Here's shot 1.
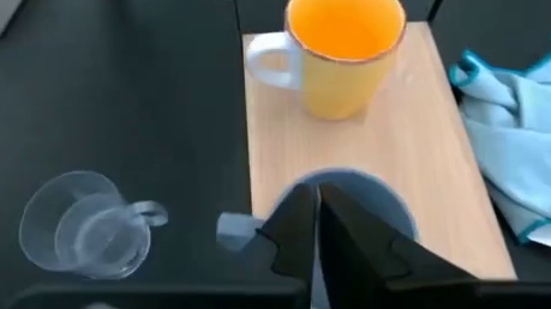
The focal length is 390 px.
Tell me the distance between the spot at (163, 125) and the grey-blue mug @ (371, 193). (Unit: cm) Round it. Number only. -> 25
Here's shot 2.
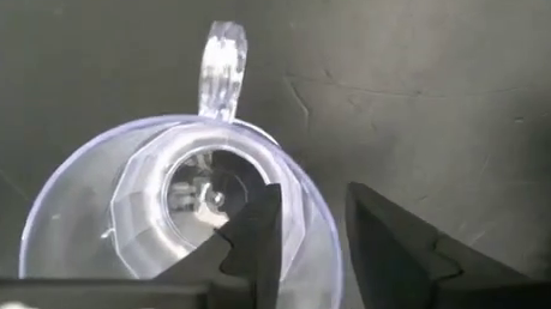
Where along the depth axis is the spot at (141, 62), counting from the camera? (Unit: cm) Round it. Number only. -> 17
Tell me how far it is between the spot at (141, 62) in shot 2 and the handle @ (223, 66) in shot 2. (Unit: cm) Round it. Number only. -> 4
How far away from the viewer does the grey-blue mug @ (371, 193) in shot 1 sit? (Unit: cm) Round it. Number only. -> 24
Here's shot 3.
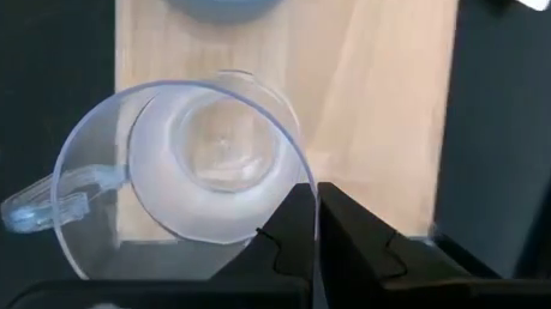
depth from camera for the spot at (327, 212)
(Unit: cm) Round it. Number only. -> 9
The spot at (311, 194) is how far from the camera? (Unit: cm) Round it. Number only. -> 10
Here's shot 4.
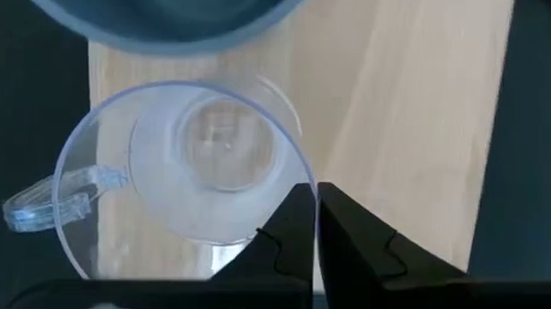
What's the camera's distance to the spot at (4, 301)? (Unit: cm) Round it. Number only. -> 26
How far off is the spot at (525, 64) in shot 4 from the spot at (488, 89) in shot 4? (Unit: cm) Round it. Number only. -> 7
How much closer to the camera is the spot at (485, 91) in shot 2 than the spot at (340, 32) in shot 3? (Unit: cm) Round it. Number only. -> 5
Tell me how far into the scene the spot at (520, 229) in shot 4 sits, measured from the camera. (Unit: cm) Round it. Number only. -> 27
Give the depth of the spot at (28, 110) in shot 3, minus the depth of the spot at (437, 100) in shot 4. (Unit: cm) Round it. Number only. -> 5
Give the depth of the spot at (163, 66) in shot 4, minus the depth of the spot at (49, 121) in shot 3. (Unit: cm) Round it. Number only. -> -7
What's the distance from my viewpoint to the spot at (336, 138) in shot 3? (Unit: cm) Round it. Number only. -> 23
